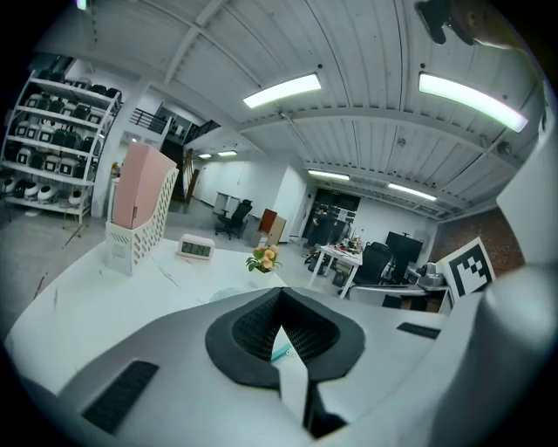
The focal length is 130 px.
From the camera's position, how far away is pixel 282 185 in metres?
3.518

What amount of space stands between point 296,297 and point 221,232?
347.9 centimetres

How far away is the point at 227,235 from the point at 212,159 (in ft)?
12.451

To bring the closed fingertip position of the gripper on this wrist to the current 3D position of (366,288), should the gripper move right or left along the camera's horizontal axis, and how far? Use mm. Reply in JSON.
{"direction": "right", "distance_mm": 109}

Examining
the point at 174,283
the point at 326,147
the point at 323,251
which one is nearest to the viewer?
the point at 174,283

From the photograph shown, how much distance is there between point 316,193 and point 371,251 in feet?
10.471

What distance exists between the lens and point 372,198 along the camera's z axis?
3838mm

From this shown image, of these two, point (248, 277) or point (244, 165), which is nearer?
point (248, 277)

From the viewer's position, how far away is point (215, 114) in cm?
229.7

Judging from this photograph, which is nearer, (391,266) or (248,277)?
(248,277)

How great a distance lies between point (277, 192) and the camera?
11.469ft

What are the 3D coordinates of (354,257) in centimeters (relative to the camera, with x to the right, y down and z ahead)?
(110.1, 51.1, 176.9)

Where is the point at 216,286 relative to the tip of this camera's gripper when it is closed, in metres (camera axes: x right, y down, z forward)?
(-0.199, 0.139, 0.240)

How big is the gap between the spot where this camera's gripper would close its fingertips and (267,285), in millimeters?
395

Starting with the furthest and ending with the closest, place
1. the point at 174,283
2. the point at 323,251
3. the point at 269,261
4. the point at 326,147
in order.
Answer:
the point at 326,147 → the point at 323,251 → the point at 269,261 → the point at 174,283

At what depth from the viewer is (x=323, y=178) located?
434.2 centimetres

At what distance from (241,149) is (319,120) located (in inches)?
126.69

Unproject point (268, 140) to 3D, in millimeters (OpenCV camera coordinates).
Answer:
(-305, -2252, 3233)

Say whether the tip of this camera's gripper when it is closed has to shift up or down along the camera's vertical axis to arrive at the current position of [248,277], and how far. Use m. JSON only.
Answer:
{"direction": "down", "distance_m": 0.153}

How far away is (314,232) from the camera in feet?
11.841

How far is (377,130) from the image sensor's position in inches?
64.39

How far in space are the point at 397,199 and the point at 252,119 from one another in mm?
4746

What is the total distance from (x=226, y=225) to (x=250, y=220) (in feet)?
2.136

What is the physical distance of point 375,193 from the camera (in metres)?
3.739

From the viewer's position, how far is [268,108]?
2070mm

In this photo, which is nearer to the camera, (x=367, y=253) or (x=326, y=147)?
(x=367, y=253)

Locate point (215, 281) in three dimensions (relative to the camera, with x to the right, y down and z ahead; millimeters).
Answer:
(-204, 187, 373)
